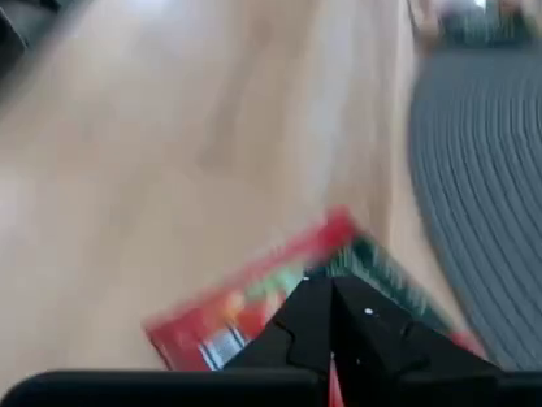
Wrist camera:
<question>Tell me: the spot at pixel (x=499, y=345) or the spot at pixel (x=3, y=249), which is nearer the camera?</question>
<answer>the spot at pixel (x=499, y=345)</answer>
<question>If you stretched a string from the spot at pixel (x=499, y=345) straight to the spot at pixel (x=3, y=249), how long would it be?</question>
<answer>roughly 164 mm</answer>
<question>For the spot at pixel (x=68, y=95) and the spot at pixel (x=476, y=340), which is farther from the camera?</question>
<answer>the spot at pixel (x=68, y=95)</answer>
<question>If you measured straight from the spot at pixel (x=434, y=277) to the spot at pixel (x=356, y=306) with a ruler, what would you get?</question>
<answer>roughly 60 mm</answer>
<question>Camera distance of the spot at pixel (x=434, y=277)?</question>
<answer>roughly 132 mm</answer>
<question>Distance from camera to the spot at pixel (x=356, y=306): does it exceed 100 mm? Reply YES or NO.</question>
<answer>NO</answer>
